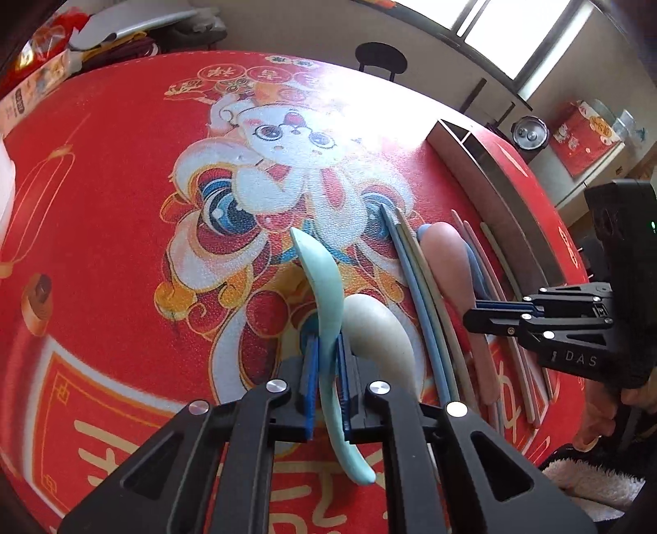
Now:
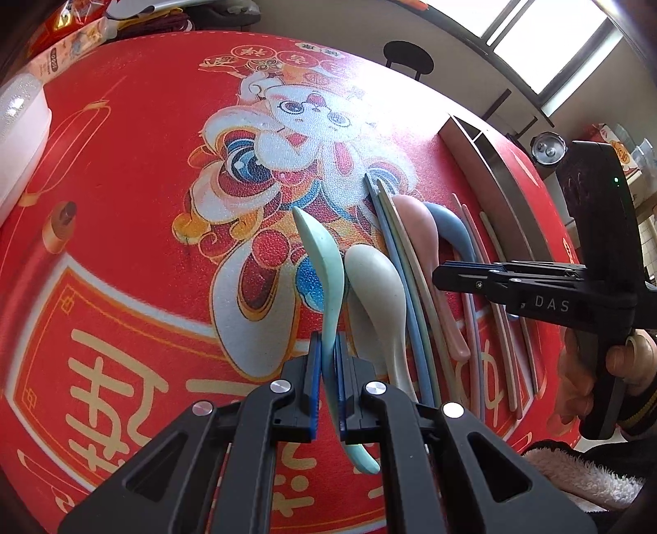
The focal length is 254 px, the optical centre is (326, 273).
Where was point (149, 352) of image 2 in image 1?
hidden
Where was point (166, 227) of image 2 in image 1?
[147, 301]
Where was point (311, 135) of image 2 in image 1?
[294, 164]
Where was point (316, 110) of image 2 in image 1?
[296, 133]
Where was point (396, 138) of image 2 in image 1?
[385, 153]
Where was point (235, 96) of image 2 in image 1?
[206, 127]
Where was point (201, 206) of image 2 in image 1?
[181, 271]
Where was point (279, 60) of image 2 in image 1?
[249, 78]
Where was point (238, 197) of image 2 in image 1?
[222, 254]
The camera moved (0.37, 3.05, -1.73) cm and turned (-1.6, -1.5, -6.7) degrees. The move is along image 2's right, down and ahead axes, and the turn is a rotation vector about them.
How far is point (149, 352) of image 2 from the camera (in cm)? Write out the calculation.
Match in image 1: hidden, so can't triangulate
Depth ≈ 10.8 cm
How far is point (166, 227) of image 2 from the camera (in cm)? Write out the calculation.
Match in image 1: (147, 301)
Lens distortion: too large to triangulate
Depth ≈ 13.8 cm
